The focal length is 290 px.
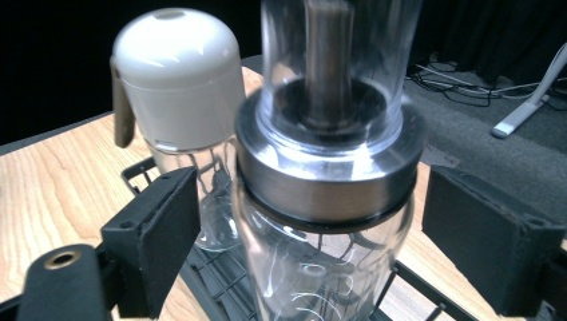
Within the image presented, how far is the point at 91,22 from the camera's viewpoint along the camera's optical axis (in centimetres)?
116.4

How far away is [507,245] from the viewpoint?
65 mm

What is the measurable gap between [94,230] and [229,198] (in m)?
0.205

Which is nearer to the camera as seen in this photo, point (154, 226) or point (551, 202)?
point (154, 226)

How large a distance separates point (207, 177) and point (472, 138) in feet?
5.014

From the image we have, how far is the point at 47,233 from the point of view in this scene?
30.0 centimetres

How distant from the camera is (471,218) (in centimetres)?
7.6

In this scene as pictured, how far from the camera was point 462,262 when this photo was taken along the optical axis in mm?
81

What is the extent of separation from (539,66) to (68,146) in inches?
81.94

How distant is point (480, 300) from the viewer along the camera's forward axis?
244 mm

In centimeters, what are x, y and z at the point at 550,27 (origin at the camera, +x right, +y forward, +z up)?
(133.5, 144.9, 66.4)

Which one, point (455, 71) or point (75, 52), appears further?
point (455, 71)

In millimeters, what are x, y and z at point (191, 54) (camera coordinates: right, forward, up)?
(-39, 126, 46)

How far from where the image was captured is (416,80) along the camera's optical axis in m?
1.756

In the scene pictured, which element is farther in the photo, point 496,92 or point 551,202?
point 496,92

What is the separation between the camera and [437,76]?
5.820 feet

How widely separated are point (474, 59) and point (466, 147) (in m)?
0.796
